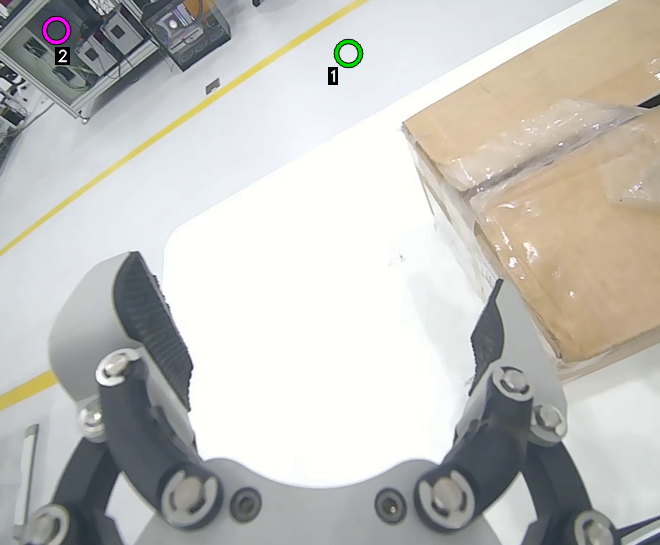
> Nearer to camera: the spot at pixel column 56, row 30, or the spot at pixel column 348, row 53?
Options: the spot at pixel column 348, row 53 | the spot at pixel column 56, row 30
the spot at pixel column 348, row 53
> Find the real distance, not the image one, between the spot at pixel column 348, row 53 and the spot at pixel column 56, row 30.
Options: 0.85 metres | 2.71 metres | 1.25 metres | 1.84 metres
2.71 metres
